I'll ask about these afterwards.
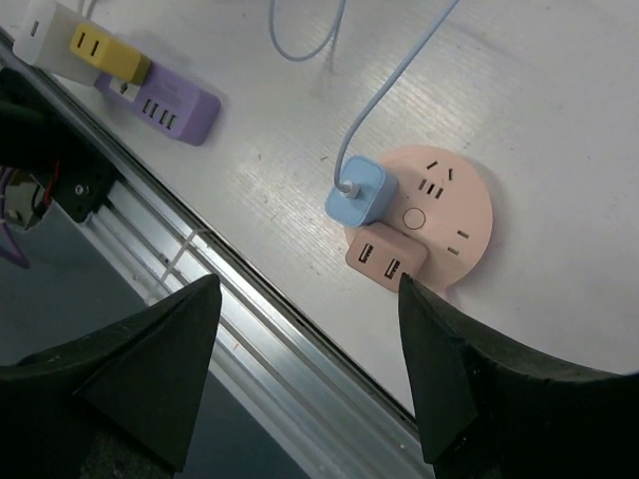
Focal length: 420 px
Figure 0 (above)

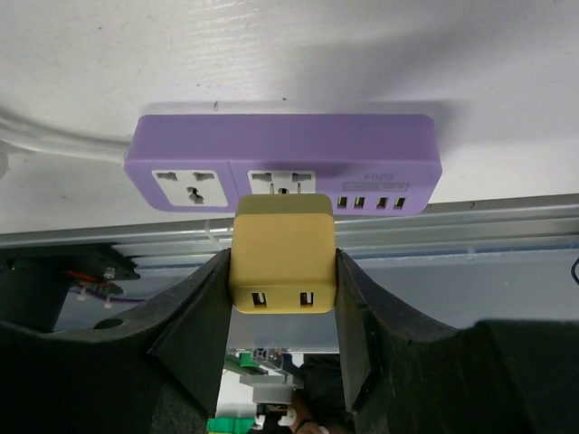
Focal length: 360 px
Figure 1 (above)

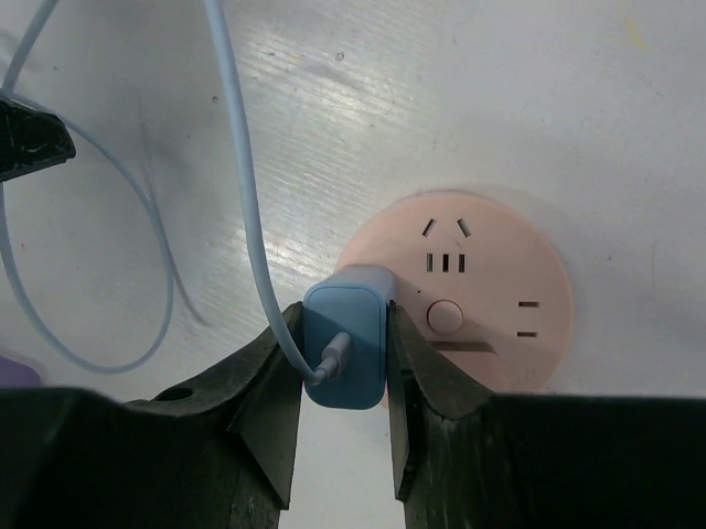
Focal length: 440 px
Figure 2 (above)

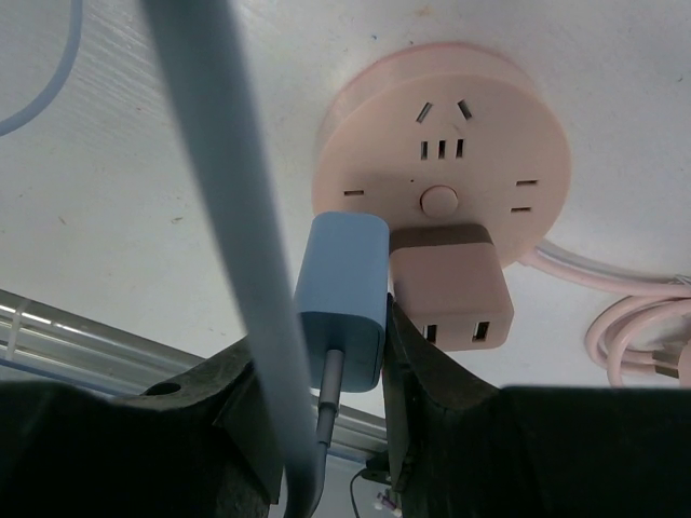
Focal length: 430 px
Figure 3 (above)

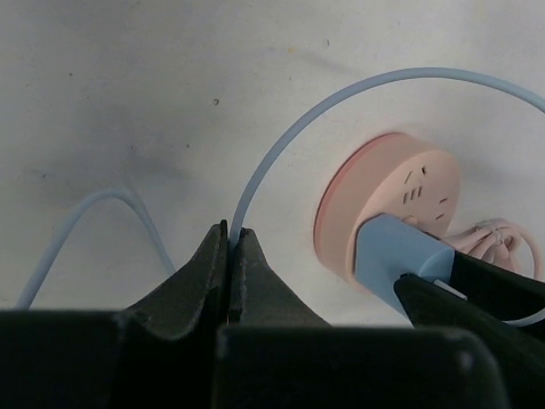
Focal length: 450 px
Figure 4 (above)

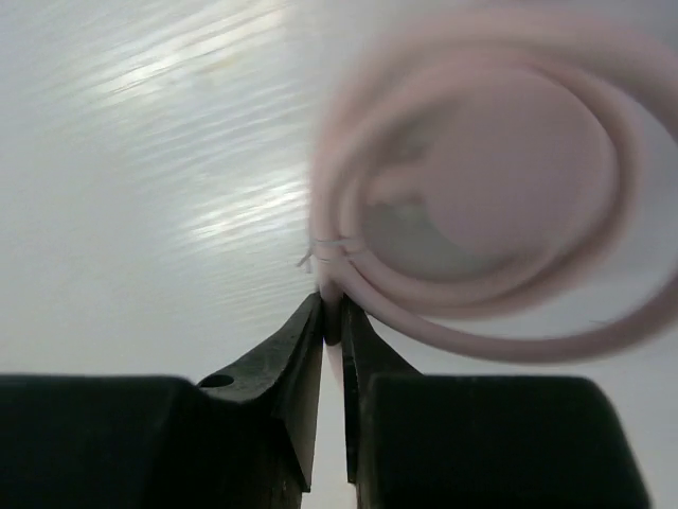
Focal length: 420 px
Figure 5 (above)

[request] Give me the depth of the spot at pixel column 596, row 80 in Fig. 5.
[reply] The spot at pixel column 596, row 80 in Fig. 5 sits about 109 mm away.
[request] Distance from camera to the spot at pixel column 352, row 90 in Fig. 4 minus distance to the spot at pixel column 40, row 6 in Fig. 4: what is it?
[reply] Approximately 101 mm.
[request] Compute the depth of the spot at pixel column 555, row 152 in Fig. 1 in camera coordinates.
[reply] About 197 mm.
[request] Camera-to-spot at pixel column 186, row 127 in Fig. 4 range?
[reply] Close to 191 mm.
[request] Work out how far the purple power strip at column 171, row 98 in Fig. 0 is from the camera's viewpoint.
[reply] The camera is 348 mm from the purple power strip at column 171, row 98 in Fig. 0.
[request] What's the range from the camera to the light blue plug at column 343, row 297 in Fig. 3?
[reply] Around 117 mm.
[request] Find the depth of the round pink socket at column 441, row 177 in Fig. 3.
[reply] The depth is 157 mm.
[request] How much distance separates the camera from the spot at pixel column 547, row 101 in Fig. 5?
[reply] 113 mm, roughly.
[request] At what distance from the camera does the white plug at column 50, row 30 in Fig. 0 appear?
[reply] It's roughly 322 mm from the lens.
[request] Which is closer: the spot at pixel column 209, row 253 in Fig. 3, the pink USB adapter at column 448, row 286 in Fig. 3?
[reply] The pink USB adapter at column 448, row 286 in Fig. 3, by the look of it.
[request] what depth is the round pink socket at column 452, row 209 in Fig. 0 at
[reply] About 271 mm.
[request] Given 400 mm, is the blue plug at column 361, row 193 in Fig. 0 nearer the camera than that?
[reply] yes
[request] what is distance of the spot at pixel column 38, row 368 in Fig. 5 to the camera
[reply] Around 194 mm.
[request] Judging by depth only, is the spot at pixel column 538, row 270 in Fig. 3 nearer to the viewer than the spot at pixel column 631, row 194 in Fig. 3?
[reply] no
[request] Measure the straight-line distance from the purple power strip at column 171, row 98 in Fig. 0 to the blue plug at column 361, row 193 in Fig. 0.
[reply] Best guess: 202 mm.
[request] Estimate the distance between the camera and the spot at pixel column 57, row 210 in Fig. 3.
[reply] It's 206 mm away.
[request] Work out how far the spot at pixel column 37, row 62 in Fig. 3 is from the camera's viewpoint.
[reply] Maybe 158 mm.
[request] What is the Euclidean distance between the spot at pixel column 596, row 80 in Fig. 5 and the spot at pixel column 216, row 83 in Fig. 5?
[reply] Roughly 102 mm in a straight line.
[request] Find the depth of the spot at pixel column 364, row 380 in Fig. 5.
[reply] Somewhere near 75 mm.
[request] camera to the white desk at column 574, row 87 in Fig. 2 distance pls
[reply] Its depth is about 168 mm.
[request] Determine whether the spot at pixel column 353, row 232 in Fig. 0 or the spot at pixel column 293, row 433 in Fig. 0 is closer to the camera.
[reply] That would be the spot at pixel column 353, row 232 in Fig. 0.
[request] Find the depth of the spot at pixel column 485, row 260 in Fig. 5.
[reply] Estimated at 148 mm.
